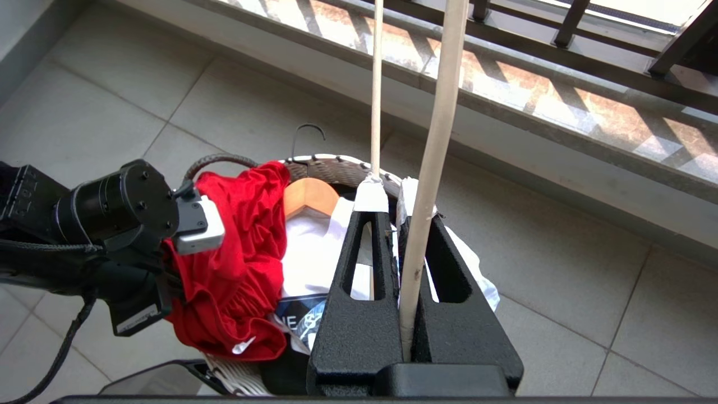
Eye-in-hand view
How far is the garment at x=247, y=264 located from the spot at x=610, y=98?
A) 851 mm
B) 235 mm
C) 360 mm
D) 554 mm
D
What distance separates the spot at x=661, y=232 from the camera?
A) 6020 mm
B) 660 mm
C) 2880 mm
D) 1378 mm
B
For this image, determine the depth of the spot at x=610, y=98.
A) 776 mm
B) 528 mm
B
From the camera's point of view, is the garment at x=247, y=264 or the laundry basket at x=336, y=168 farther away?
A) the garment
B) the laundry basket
B
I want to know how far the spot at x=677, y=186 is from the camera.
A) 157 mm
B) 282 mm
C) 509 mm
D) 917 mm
C
